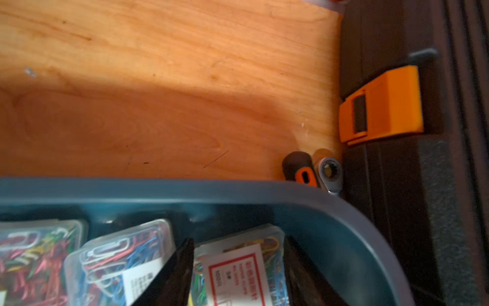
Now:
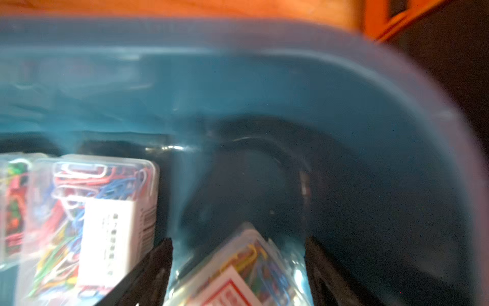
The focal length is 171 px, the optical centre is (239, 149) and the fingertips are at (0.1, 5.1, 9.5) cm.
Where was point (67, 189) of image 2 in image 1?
[98, 272]
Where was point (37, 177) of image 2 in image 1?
[70, 271]
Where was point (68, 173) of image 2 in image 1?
[95, 257]
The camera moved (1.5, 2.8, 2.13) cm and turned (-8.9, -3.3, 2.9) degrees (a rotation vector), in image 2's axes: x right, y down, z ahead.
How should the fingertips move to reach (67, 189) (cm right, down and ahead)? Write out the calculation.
Same point in image 1: (98, 272)
Lens distortion: small
With the camera's turn undone = (98, 272) rotated by (8.9, 3.3, -2.9) degrees = (130, 237)
Shift in x = 130 - 67 = 63 px
Pixels from centre = 130 - 239 = -109 px
Depth = (focal length * move right - pixels from centre * move ahead) / shift = (171 * 1.5 - (-109) * 2.13) / 63 = (256.5 - (-232.17)) / 63 = 488.67 / 63 = 7.8 cm
Right of the camera = (x - centre x) * depth / focal length = (67 - 239) * 7.8 / 171 = -7.8 cm
Down from the camera = (y - centre y) * depth / focal length = (189 - 149) * 7.8 / 171 = 1.8 cm
Offset = (right, down, depth) - fingertips = (-7.8, 1.8, 7.8) - (0.1, 5.1, 9.5) = (-7.9, -3.3, -1.7) cm
If I closed now, would that point be between the fingertips? no
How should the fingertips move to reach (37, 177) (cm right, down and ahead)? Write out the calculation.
Same point in image 1: (70, 271)
Lens distortion: small
With the camera's turn undone = (70, 271) rotated by (8.9, 3.3, -2.9) degrees = (107, 237)
Shift in x = 107 - 37 = 70 px
Pixels from centre = 107 - 239 = -132 px
Depth = (focal length * move right - pixels from centre * move ahead) / shift = (171 * 1.5 - (-132) * 2.13) / 70 = (256.5 - (-281.16)) / 70 = 537.66 / 70 = 7.7 cm
Right of the camera = (x - centre x) * depth / focal length = (37 - 239) * 7.7 / 171 = -9.1 cm
Down from the camera = (y - centre y) * depth / focal length = (177 - 149) * 7.7 / 171 = 1.3 cm
Offset = (right, down, depth) - fingertips = (-9.1, 1.3, 7.7) - (0.1, 5.1, 9.5) = (-9.2, -3.8, -1.8) cm
If I closed now, would that point be between the fingertips? no
